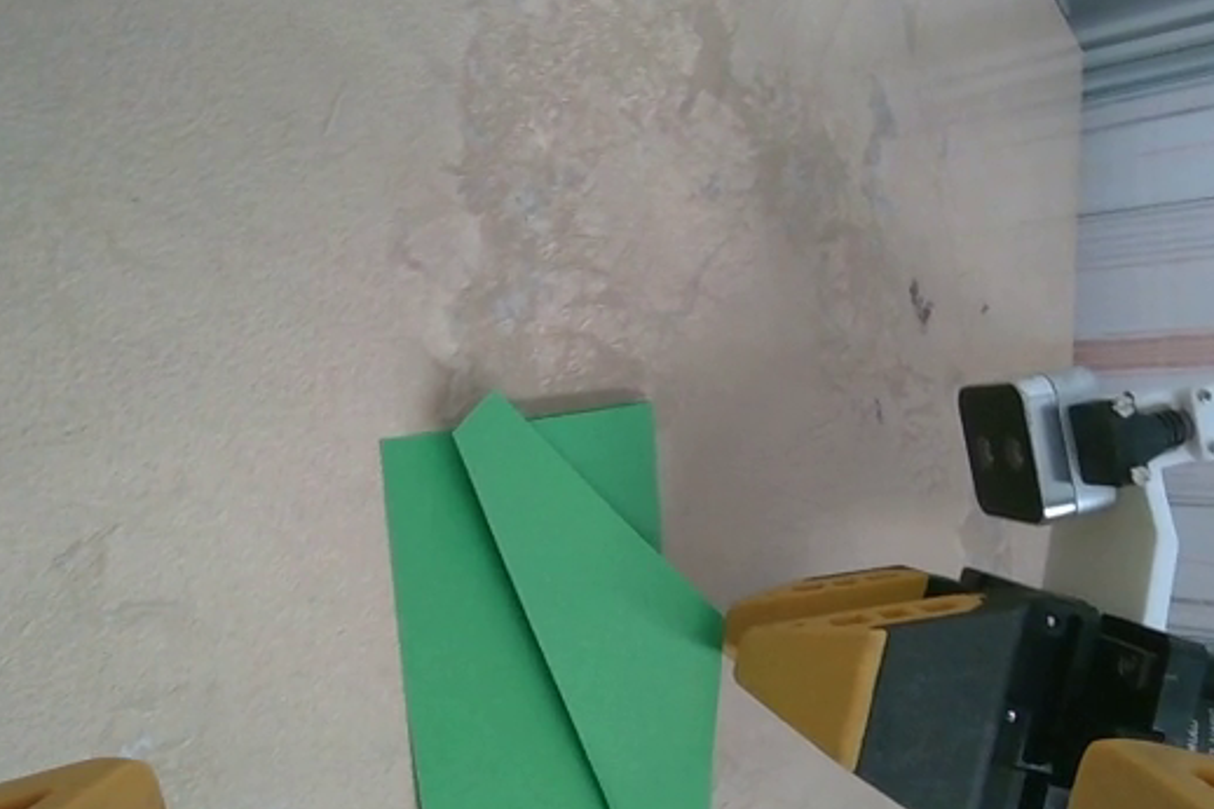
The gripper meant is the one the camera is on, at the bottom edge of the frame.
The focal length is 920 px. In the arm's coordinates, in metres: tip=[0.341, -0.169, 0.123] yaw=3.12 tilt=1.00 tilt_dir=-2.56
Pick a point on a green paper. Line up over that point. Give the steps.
Green paper: pixel (626, 634)
Going straight down, the gripper lands at: (128, 661)
Error right in the image ≈ 0.128 m
Error up in the image ≈ -0.008 m, ignoring height (the point only appears above the landing spot because of the viewpoint)
Image right, in the arm's axes = (cos(yaw), sin(yaw)) = (cos(3.12), sin(3.12)) = (-1.000, 0.022)
Image up, in the arm's axes = (-sin(yaw), cos(yaw)) = (-0.022, -1.000)
Move = error right × image right + error up × image up = 0.128 × (-1.000, 0.022) + (-0.008) × (-0.022, -1.000) = (-0.128, 0.011) m
Goal = tip + move = (0.341, -0.169) + (-0.128, 0.011) = (0.213, -0.158) m
Length of the move = √((-0.128)² + 0.011²) = 0.128 m
Lined up before moving (within 0.02 m)? 0.128 ≥ 0.02, so no
